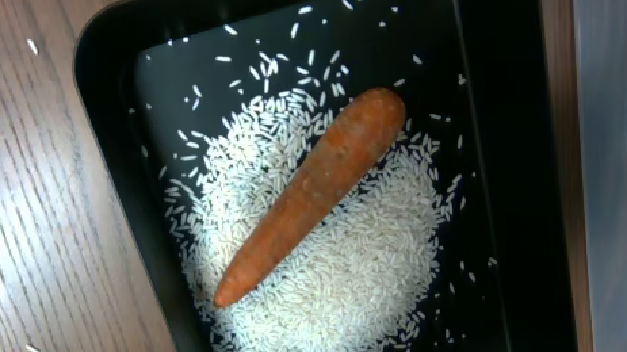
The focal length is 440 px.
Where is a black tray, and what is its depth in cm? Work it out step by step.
Position in the image: (473, 34)
Edge pixels: (140, 254), (558, 208)
Apparent span = √((558 − 140)² + (254 − 208)²) = 421 px
Real span ≈ 19.6 cm
Distance = focal length × real span / apparent span = 440 × 19.6 / 421 = 20.5 cm
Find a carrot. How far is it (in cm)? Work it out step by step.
Position in the image: (362, 132)
Edge pixels: (214, 302), (395, 95)
Apparent span = √((395 − 214)² + (302 − 95)²) = 275 px
Real span ≈ 12.9 cm
Distance = focal length × real span / apparent span = 440 × 12.9 / 275 = 20.6 cm
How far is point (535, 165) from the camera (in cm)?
20.6
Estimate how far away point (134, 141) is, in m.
0.207
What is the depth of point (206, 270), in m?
0.228
